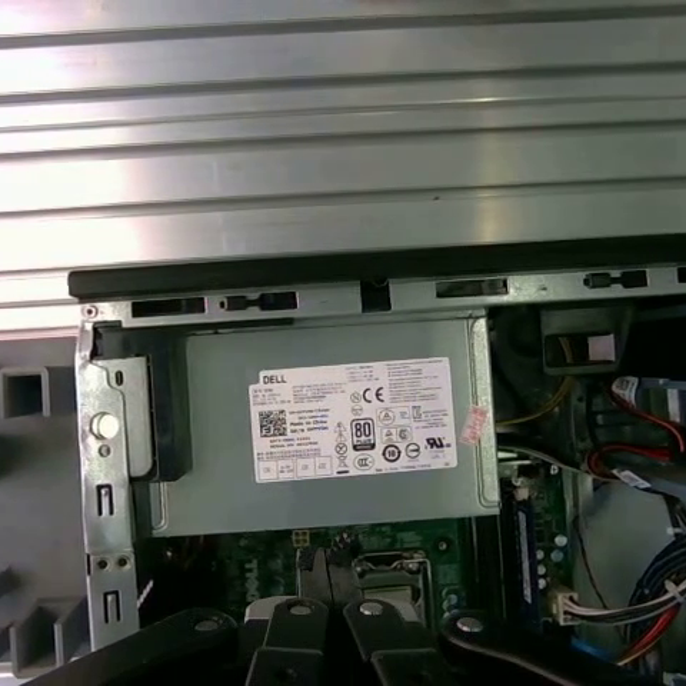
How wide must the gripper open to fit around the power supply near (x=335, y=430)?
0.075 meters.
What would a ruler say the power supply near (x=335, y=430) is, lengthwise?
0.113 meters.
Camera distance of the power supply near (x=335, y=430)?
0.215 meters.
